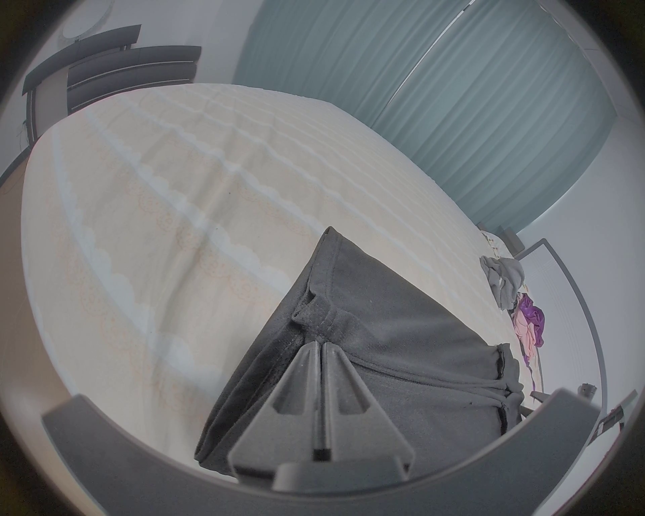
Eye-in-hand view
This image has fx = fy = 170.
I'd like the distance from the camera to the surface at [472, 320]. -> Around 0.242 meters.
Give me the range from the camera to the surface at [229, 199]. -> Around 0.142 meters.
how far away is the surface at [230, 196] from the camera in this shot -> Around 0.144 meters.
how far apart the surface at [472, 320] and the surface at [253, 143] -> Around 0.462 meters.
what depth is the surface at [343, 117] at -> Around 0.737 meters.
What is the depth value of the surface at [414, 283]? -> Around 0.207 meters.
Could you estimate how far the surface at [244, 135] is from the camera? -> Around 0.211 meters.
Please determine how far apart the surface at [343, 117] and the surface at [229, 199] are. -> Around 0.920 meters.
